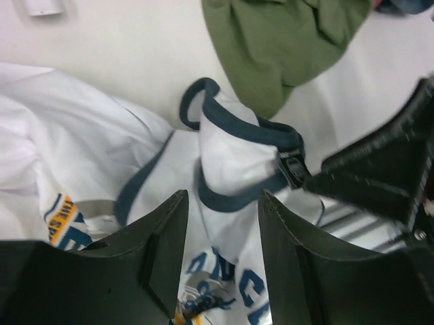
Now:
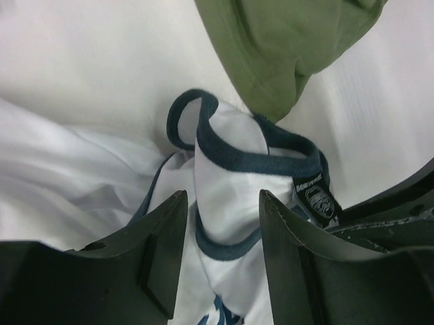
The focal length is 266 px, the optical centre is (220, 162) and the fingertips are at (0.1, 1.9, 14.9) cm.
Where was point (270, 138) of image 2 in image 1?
[260, 121]
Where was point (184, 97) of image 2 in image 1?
[194, 87]
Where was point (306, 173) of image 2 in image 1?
[287, 144]
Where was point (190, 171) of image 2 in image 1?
[197, 134]
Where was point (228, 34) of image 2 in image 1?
[230, 51]
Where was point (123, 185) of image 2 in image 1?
[142, 141]
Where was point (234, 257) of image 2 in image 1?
[230, 210]
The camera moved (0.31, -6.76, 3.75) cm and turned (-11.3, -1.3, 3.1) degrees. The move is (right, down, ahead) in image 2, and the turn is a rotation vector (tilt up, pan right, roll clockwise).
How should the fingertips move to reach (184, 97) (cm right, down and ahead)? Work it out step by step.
Same point in image 1: (194, 87)
Lens distortion: small
With the camera's turn undone = (194, 87) rotated by (11.3, 1.3, -3.1) degrees = (192, 28)
Disparity in y = 28 - 97 = -69 px
Pixels from centre = 28 - 162 = -134 px
Depth = (focal length * move down - pixels from centre * move ahead) / disparity = (266 * (-6.76) - (-134) * 3.75) / (-69) = (-1798.16 - (-502.5)) / (-69) = -1295.66 / (-69) = 18.8 cm
Right of the camera = (x - centre x) * depth / focal length = (184 - 220) * 18.8 / 266 = -2.5 cm
Down from the camera = (y - centre y) * depth / focal length = (97 - 162) * 18.8 / 266 = -4.6 cm
Offset = (right, down, depth) - fingertips = (-2.5, -4.6, 18.8) - (0.1, 1.9, 14.9) = (-2.6, -6.5, 3.9) cm
Between the fingers? no
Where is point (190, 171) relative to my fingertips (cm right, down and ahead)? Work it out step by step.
Same point in image 1: (197, 134)
Lens distortion: small
With the camera's turn undone = (197, 134) rotated by (11.3, 1.3, -3.1) degrees = (199, 80)
Disparity in y = 80 - 171 = -91 px
Pixels from centre = 80 - 162 = -82 px
Depth = (focal length * move down - pixels from centre * move ahead) / disparity = (266 * (-6.76) - (-82) * 3.75) / (-91) = (-1798.16 - (-307.5)) / (-91) = -1490.66 / (-91) = 16.4 cm
Right of the camera = (x - centre x) * depth / focal length = (190 - 220) * 16.4 / 266 = -1.8 cm
Down from the camera = (y - centre y) * depth / focal length = (171 - 162) * 16.4 / 266 = 0.6 cm
Offset = (right, down, depth) - fingertips = (-1.8, 0.6, 16.4) - (0.1, 1.9, 14.9) = (-1.9, -1.3, 1.5) cm
Between the fingers? no
